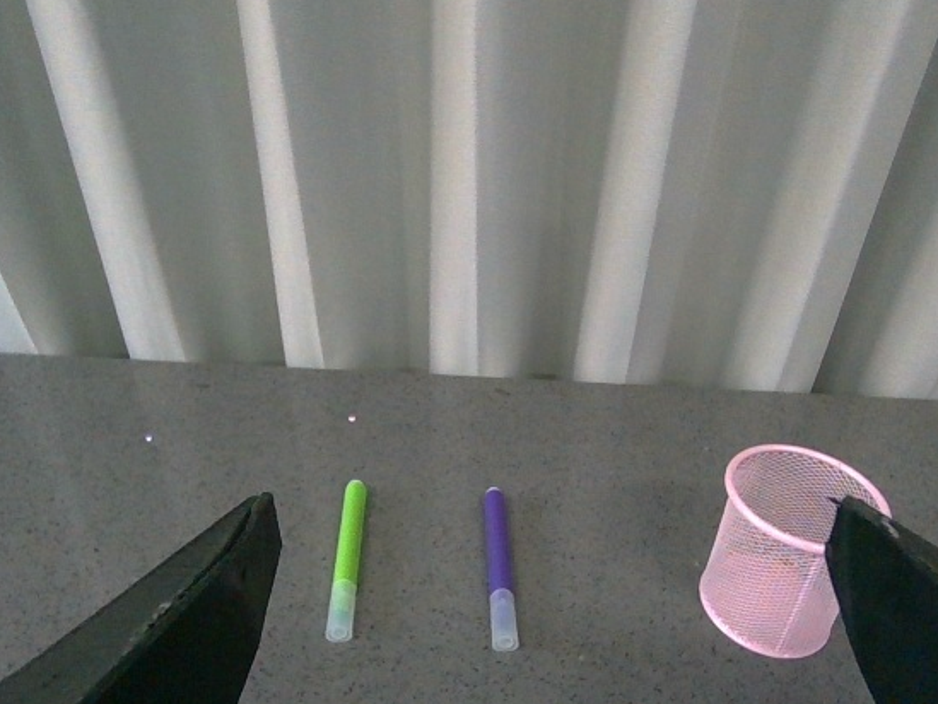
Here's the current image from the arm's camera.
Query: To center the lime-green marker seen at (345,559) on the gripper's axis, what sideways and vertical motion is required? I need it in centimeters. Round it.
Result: 10 centimeters left, then 26 centimeters down.
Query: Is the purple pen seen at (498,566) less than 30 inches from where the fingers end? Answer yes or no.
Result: Yes.
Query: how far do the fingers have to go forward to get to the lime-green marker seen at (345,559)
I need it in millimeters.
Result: Approximately 252 millimeters.
